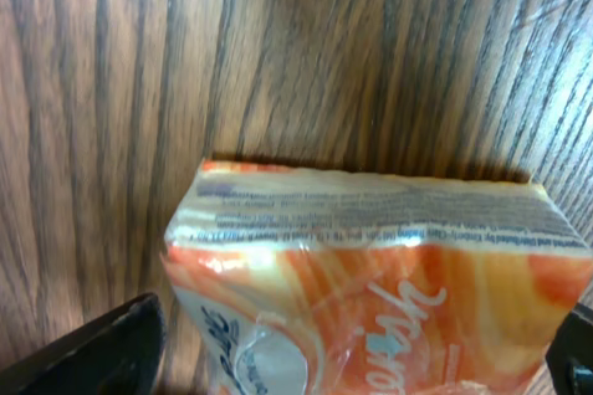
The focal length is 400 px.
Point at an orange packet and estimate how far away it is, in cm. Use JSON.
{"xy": [381, 283], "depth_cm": 6.6}
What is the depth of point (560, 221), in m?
0.073
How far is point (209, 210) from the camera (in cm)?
6.9
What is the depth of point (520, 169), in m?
0.091
